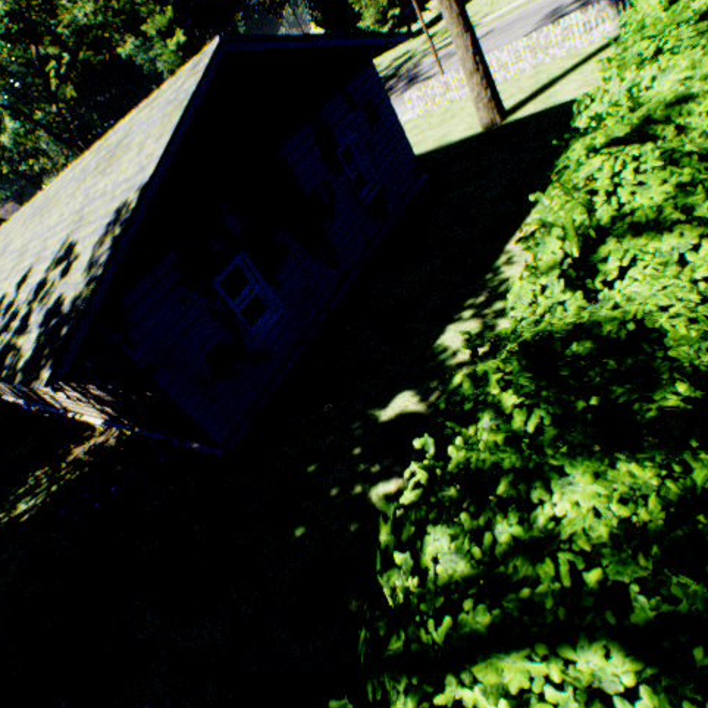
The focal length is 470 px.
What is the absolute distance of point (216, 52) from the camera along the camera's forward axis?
8.12m

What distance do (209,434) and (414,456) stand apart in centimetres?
400

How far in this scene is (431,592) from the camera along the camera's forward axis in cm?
288

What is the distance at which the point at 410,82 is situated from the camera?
30.3 m

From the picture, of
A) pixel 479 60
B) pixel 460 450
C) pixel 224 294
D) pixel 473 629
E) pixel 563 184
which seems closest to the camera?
pixel 473 629

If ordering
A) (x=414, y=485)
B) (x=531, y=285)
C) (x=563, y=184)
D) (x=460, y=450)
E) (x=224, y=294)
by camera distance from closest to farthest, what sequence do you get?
1. (x=460, y=450)
2. (x=531, y=285)
3. (x=563, y=184)
4. (x=414, y=485)
5. (x=224, y=294)

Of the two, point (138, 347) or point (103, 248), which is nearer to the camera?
point (103, 248)

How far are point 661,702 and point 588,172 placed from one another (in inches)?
206

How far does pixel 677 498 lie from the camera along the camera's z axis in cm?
293

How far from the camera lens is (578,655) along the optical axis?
2595 millimetres

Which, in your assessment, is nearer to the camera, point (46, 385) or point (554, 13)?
point (46, 385)

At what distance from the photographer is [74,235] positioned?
8.92m

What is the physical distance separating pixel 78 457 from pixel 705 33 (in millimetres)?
17129

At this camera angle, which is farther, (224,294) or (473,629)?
(224,294)

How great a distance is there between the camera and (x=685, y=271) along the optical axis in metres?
4.17

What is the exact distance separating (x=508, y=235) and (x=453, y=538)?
25.6 feet

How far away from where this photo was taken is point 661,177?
522 cm

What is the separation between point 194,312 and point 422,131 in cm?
1703

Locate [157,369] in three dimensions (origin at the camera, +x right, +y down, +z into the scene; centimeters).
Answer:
(-342, 26, 789)

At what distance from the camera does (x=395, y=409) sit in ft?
25.7

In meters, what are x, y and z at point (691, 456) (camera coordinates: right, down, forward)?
(1.91, 0.58, 2.88)

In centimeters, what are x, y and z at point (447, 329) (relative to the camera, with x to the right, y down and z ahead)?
(166, -45, 870)

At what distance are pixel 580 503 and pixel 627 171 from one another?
13.1 feet
